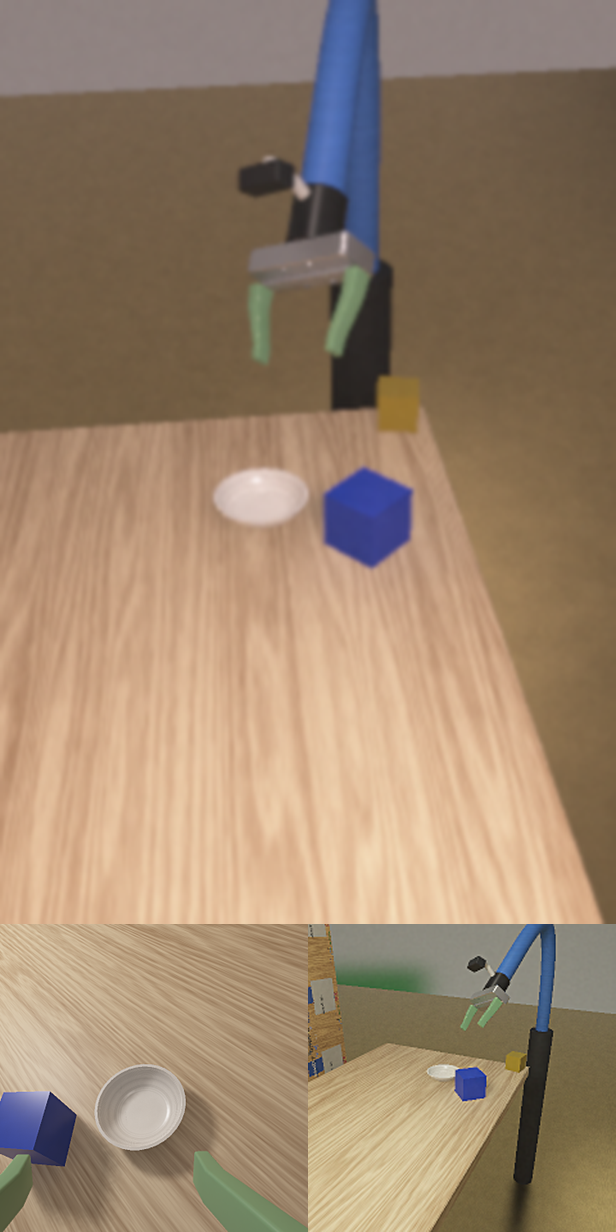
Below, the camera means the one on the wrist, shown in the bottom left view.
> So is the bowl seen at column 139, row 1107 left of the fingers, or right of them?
Right.
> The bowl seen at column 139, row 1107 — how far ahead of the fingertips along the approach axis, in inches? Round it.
~6 inches.
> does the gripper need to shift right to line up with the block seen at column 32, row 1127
No.
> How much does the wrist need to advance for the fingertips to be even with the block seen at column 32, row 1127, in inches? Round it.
~5 inches.
